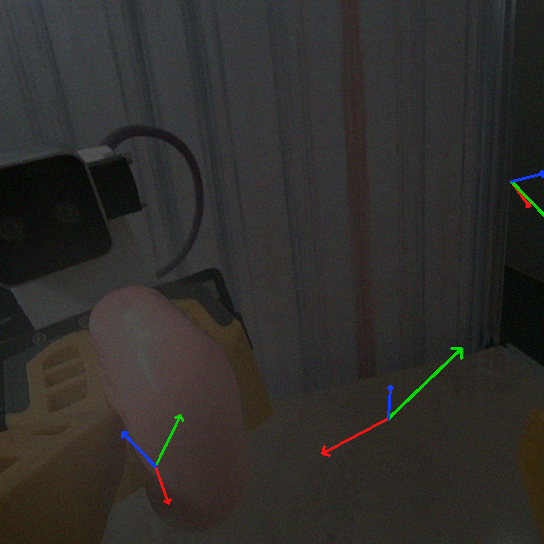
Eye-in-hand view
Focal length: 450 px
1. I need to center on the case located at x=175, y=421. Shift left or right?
Left
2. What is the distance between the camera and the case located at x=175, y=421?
8.0 centimetres
